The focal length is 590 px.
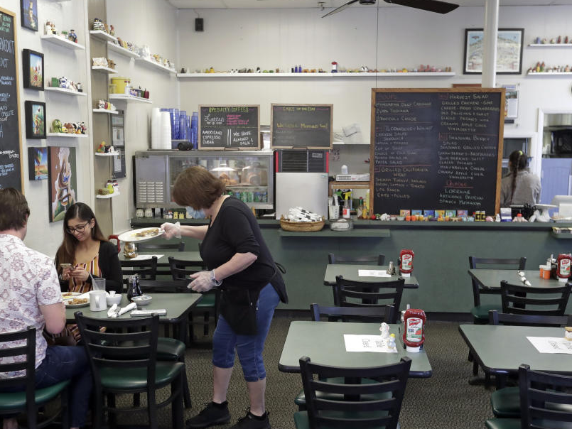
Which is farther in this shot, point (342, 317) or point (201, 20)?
point (201, 20)

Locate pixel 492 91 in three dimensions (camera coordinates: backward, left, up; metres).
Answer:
(-5.88, -2.05, 1.22)

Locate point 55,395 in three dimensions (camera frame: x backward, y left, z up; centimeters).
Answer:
(-289, 115, -91)

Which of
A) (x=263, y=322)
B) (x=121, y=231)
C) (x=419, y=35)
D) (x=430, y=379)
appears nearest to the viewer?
(x=263, y=322)

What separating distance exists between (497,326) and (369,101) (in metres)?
5.87

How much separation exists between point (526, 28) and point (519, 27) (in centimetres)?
11

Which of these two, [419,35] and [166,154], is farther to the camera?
[419,35]

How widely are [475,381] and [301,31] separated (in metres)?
5.84

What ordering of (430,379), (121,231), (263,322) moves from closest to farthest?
(263,322)
(430,379)
(121,231)

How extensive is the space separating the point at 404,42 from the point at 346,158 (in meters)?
1.86

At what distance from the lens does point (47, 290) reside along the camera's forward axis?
8.83 feet

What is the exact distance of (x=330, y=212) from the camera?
5970 mm

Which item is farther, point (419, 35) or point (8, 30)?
point (419, 35)

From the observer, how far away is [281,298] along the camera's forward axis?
10.9 feet

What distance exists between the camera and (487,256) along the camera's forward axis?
5.77 meters

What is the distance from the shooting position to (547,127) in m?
8.64

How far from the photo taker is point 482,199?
5923 mm

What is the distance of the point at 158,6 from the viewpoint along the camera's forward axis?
7.55 m

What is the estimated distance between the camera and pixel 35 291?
2.70 m

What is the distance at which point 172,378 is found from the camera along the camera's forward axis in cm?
317

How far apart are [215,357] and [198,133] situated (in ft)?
11.3

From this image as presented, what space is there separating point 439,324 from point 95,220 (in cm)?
362

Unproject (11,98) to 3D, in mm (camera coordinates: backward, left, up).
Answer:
(-3794, 1802, 761)
